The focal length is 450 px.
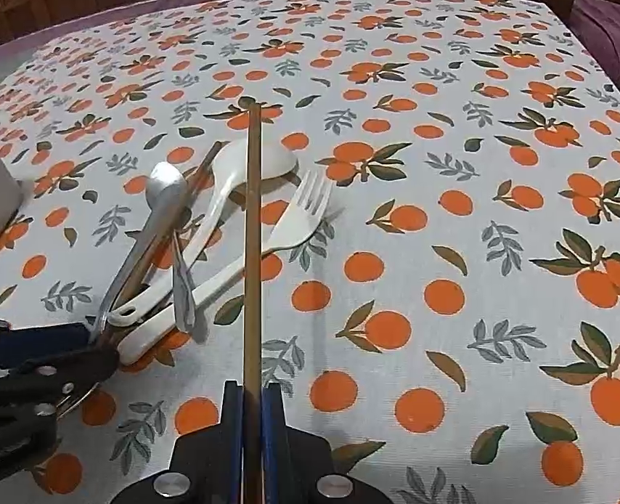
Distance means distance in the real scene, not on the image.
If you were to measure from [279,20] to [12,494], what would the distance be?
1.805 ft

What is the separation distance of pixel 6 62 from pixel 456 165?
0.834 m

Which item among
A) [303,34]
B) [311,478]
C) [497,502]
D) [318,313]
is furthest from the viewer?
[303,34]

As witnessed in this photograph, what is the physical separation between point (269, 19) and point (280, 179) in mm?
341

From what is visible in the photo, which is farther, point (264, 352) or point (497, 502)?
point (264, 352)

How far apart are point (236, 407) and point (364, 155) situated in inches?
8.89

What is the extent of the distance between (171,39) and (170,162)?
0.975 ft

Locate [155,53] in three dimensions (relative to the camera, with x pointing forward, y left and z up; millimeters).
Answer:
(493, 183, 250)

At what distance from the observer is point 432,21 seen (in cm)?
46.7

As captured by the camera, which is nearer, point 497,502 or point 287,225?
point 497,502

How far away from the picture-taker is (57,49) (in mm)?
621

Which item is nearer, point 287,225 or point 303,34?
point 287,225

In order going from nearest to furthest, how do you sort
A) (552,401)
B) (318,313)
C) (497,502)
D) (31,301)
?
(497,502) < (552,401) < (318,313) < (31,301)

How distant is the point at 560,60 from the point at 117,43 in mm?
577

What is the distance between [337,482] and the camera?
7.9 centimetres

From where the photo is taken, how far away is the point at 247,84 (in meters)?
0.391

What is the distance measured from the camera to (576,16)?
68.2 cm

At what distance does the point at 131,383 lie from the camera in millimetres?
200

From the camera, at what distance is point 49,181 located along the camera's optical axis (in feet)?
1.094

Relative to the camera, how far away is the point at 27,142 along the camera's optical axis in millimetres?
392

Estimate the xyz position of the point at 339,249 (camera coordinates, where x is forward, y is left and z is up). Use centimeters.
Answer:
(24.5, -1.6, 0.1)

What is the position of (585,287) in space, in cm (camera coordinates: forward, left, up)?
(21.1, -15.2, -1.6)

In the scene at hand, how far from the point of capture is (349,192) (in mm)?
275
